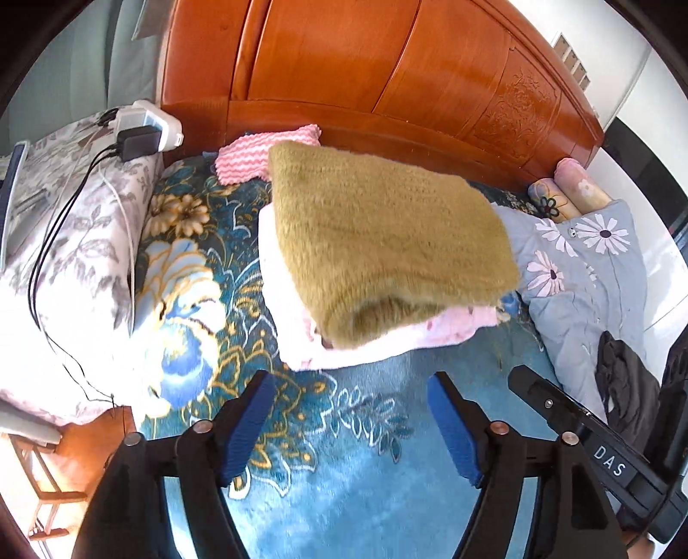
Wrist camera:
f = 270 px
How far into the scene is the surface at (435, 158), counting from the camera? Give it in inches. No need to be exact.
25 inches

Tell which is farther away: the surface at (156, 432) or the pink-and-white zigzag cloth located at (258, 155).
the pink-and-white zigzag cloth located at (258, 155)

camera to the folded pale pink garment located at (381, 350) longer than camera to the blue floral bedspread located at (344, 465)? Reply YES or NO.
YES

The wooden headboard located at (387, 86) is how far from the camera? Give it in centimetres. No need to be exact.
40 centimetres

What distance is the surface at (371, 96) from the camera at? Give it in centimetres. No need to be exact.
41 centimetres

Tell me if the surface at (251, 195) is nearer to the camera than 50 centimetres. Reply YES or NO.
YES

